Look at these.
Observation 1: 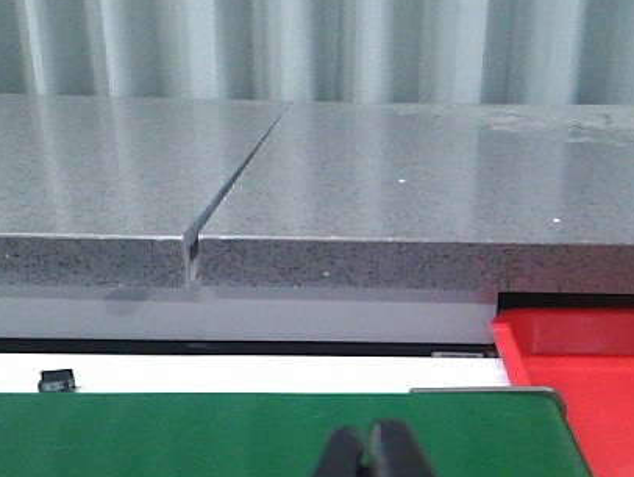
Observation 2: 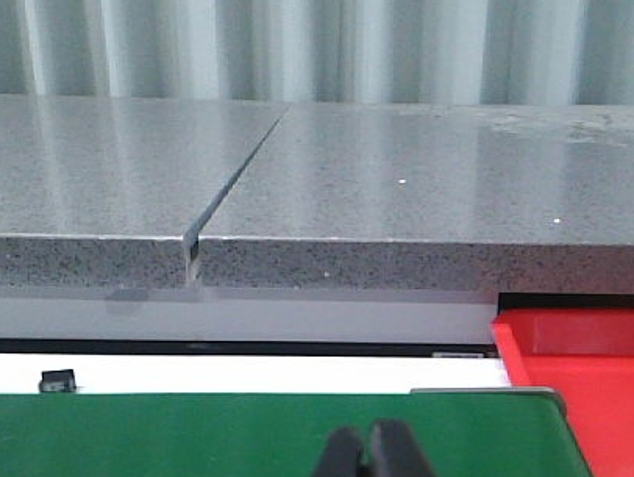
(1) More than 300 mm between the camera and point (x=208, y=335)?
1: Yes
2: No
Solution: 1
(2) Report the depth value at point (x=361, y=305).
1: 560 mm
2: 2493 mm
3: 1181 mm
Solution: 1
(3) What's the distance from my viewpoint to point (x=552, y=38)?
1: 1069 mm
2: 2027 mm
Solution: 1
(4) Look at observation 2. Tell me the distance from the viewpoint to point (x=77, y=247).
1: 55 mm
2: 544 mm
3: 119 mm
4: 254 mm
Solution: 2
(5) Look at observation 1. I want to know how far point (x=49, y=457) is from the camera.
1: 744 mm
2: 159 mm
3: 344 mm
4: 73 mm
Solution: 3
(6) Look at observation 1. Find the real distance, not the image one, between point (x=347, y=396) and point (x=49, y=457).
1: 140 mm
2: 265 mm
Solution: 1
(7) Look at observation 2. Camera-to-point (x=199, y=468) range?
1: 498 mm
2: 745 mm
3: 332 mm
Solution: 3
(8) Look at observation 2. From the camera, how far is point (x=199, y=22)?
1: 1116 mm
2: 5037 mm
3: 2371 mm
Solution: 1
